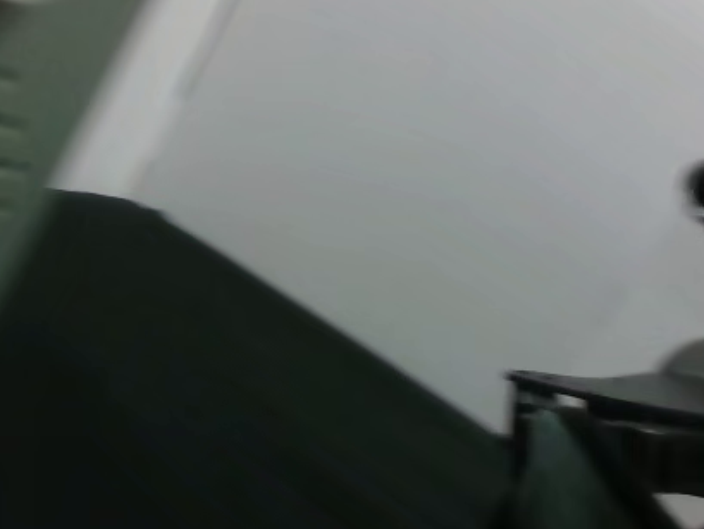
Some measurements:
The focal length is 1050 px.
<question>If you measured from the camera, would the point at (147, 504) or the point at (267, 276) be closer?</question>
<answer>The point at (147, 504)</answer>
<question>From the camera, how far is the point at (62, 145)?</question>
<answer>9.5 inches</answer>
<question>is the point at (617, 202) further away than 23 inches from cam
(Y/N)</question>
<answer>Y</answer>
